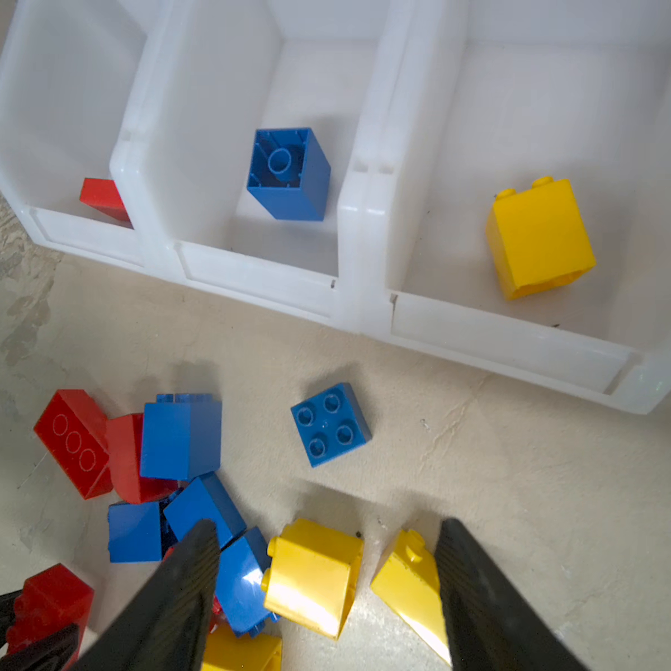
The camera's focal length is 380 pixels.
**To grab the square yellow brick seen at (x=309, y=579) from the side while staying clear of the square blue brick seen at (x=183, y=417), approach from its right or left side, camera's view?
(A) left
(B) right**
(B)

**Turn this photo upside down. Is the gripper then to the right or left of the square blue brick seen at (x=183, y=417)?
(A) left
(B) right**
(A)

